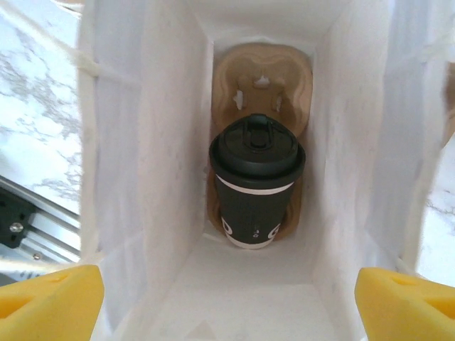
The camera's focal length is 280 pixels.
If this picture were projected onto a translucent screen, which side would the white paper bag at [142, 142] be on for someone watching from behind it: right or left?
right

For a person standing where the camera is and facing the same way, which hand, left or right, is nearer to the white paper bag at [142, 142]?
left

